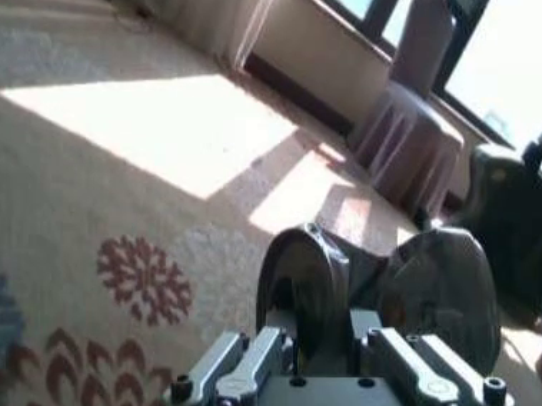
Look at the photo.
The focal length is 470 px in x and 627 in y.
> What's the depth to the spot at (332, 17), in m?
2.696m
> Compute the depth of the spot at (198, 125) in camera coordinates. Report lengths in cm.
172.6cm
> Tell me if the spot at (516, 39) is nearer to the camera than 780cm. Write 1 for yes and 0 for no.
1
